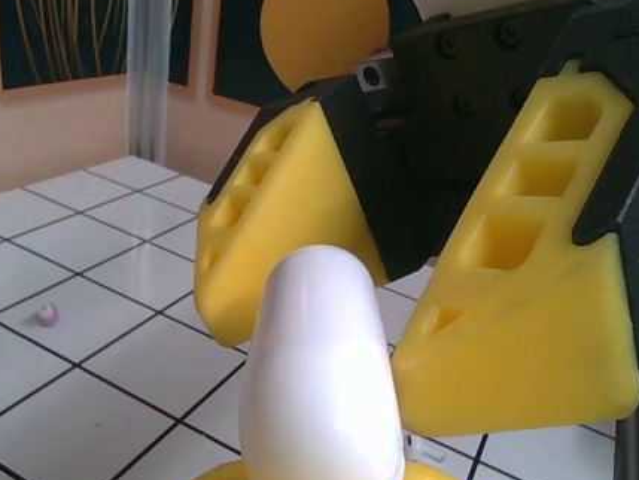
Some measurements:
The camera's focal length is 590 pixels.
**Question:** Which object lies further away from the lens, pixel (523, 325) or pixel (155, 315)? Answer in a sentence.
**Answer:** Between pixel (523, 325) and pixel (155, 315), the greater distance from the camera belongs to pixel (155, 315).

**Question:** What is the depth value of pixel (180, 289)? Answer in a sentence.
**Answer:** The z-distance from the camera to pixel (180, 289) is 57.4 cm.

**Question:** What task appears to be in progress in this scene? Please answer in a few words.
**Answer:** Robotic object manipulation

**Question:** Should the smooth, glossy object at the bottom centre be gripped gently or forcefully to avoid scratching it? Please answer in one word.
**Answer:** Gently

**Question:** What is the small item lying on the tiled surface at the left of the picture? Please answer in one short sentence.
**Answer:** It is a small, rounded pink and white object.

